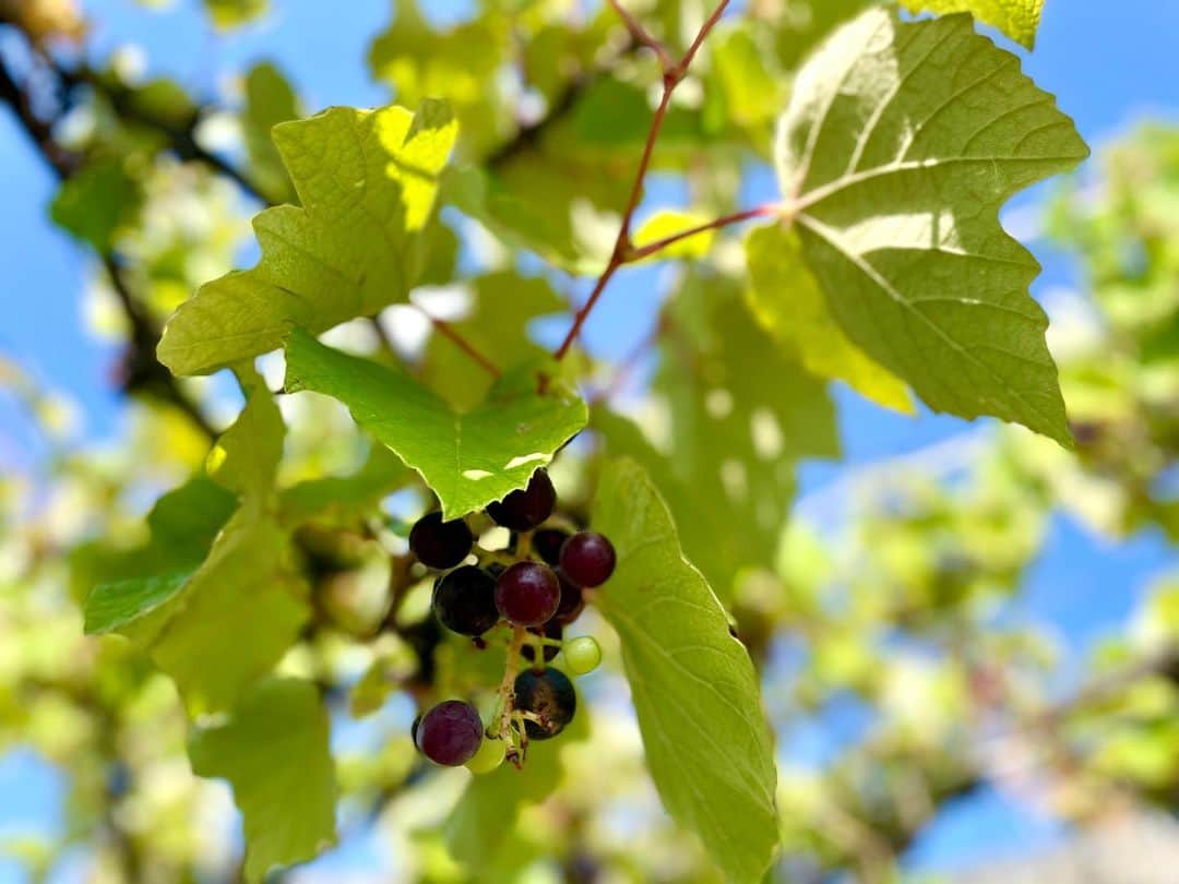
How much is the width of the grape stem @ (510, 683)? ~0.3 cm
Longest visible extent of the grape cluster @ (520, 616)? ~6.9 cm
gripper aperture needed for the red vine stem @ (702, 229)? ~0.2 cm
how far away is the reddish grape @ (526, 504) from the camera in this shot ~36.2 cm
The dark purple grape @ (546, 702) width? ~1.5 cm
Along whichever side is longest, how long is the reddish grape @ (526, 504)? ~1.5 cm
